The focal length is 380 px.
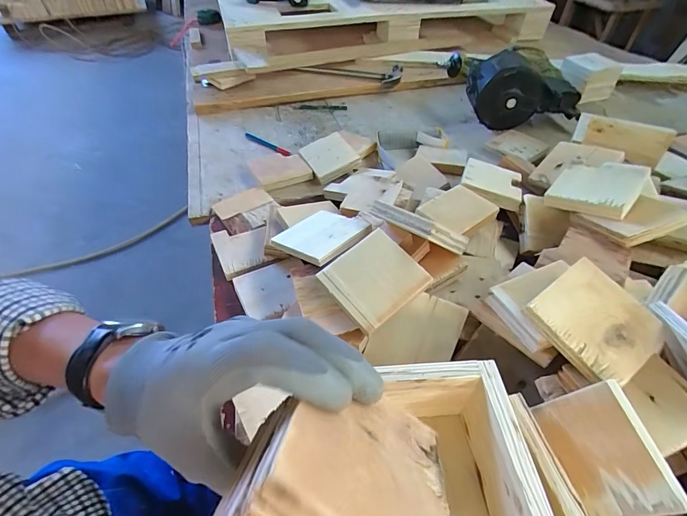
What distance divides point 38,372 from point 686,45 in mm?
2525

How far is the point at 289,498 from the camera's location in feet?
0.469

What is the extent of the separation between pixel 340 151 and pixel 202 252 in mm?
1016

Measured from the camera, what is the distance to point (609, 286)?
1.095 feet

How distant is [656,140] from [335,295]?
62.0 cm

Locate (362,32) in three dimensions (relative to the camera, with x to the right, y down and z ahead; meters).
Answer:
(0.052, -0.605, 1.010)

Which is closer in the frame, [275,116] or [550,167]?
[550,167]

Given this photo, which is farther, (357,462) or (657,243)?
(657,243)

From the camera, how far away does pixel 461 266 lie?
43.8 cm

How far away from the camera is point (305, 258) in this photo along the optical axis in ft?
1.382

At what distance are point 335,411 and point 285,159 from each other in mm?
554

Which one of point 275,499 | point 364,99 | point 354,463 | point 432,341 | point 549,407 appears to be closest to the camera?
point 275,499

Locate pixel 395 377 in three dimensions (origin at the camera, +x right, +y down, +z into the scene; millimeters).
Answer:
(43, 98, 309)

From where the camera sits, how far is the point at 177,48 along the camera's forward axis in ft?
7.100

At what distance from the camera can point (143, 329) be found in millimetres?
271

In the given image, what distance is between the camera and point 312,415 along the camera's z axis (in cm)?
18.0

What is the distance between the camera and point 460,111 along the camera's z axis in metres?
0.831

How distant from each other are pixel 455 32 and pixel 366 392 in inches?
44.72

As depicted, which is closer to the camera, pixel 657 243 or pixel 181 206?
pixel 657 243

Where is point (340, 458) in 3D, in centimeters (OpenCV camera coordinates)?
(-0.1, 8.9, 16.9)

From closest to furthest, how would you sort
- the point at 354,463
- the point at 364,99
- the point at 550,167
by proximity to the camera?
the point at 354,463, the point at 550,167, the point at 364,99

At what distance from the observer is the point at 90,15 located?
6.895ft

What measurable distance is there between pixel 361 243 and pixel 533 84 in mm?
546
